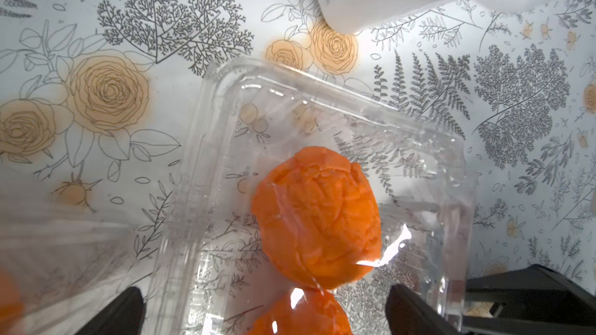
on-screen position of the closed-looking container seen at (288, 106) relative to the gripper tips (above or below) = above
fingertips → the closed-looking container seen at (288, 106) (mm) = 107
